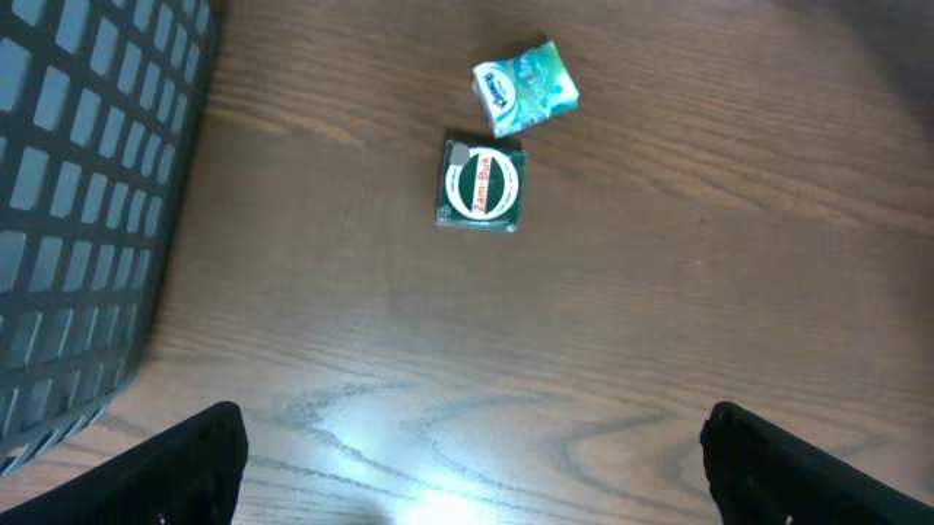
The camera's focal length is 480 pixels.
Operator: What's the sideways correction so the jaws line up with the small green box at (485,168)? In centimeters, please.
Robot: From here, 1.1 centimeters right.
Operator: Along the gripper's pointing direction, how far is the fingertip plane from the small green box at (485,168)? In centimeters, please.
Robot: Around 28.7 centimeters to go.
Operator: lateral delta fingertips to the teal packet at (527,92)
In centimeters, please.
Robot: 4.3 centimeters right to line up with the teal packet at (527,92).
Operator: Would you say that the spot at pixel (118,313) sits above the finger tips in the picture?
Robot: Yes.
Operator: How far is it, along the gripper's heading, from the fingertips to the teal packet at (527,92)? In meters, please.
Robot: Looks like 0.309 meters.
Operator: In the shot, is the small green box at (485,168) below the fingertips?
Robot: No.
